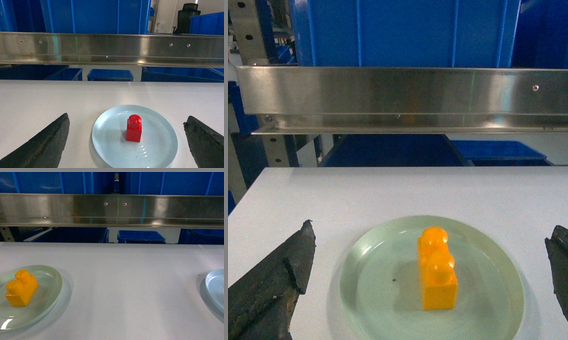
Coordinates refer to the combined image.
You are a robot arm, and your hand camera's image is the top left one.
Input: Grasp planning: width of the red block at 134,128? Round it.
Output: The red block at 134,128: about 3 cm.
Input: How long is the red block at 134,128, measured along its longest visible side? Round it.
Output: 6 cm.
